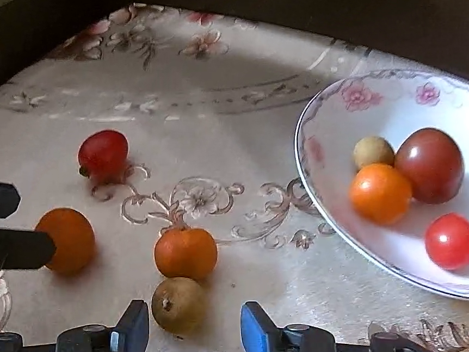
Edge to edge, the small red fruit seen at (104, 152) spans 3.2 centimeters.
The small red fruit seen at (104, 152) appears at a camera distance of 24.8 centimeters.
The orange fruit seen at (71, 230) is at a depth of 20.7 centimeters.
